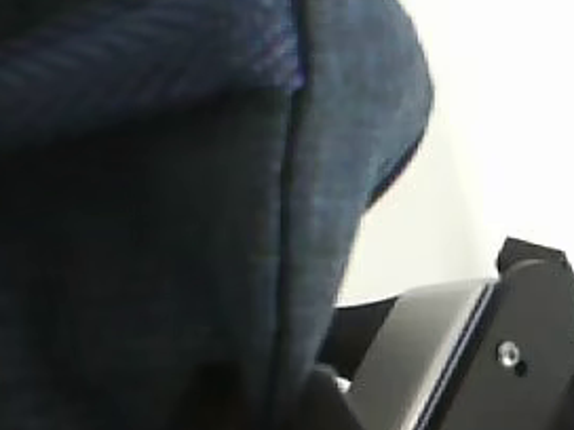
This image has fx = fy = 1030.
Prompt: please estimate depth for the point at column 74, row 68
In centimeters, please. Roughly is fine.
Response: Roughly 11 cm.

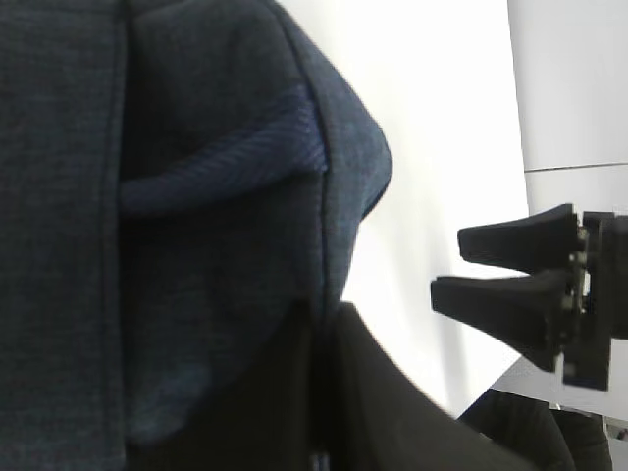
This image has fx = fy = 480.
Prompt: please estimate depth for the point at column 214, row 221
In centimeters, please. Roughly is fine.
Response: Roughly 11 cm.

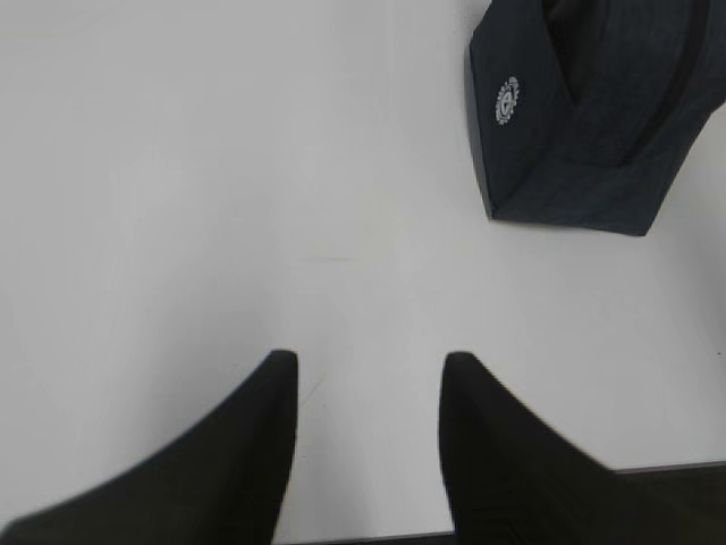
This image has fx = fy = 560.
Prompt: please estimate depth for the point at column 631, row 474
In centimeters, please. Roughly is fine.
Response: Roughly 35 cm.

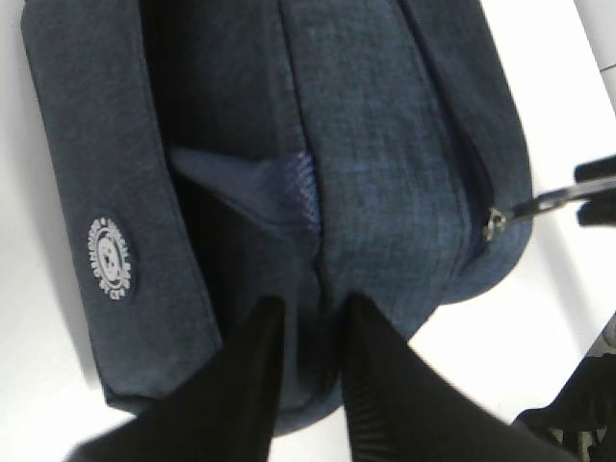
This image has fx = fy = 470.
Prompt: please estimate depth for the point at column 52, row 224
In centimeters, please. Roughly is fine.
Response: Roughly 26 cm.

